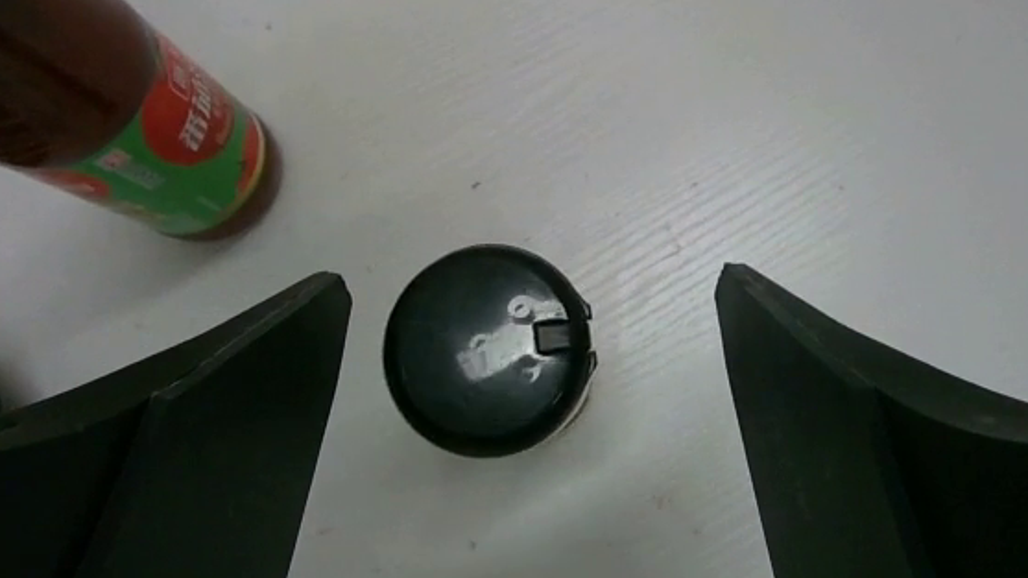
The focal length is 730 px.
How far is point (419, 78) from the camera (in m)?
0.276
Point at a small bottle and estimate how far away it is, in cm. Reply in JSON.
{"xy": [82, 100], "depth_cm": 17.2}
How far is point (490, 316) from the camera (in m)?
0.142
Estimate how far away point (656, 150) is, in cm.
26.2
